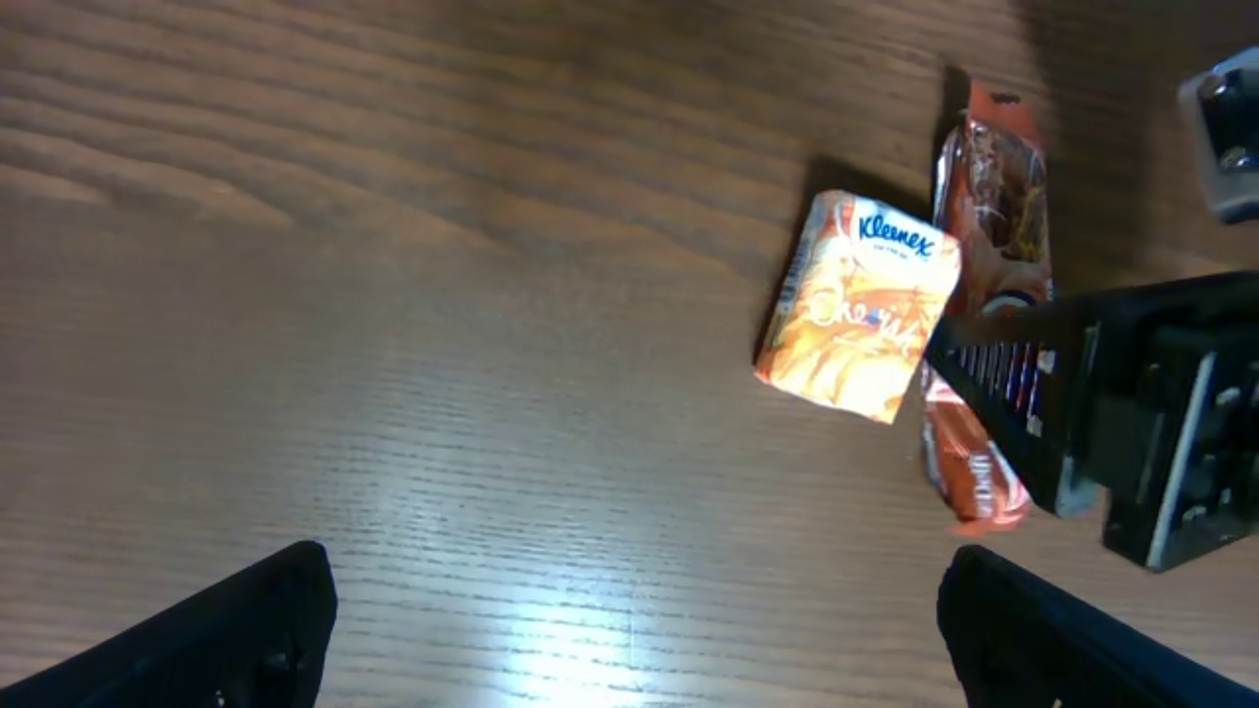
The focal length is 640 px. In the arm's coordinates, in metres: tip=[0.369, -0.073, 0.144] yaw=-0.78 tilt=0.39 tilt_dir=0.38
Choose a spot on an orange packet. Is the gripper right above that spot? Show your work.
Orange packet: at (876, 264)
Spot straight below the gripper: (568, 402)
Offset right in the image ≈ 0.107 m
Offset up in the image ≈ 0.052 m
Image right, in the arm's axes = (cos(yaw), sin(yaw)) = (cos(-0.78), sin(-0.78)) = (0.711, -0.703)
Image up, in the arm's axes = (-sin(yaw), cos(yaw)) = (0.703, 0.711)
Move = offset right × image right + offset up × image up = 0.107 × (0.711, -0.703) + 0.052 × (0.703, 0.711) = (0.113, -0.038) m
New position = tip + move = (0.369, -0.073) + (0.113, -0.038) = (0.482, -0.111) m
Length of the move = √(0.113² + (-0.038)²) = 0.119 m
Lined up (within 0.02 m)? 0.119 ≥ 0.02, so no
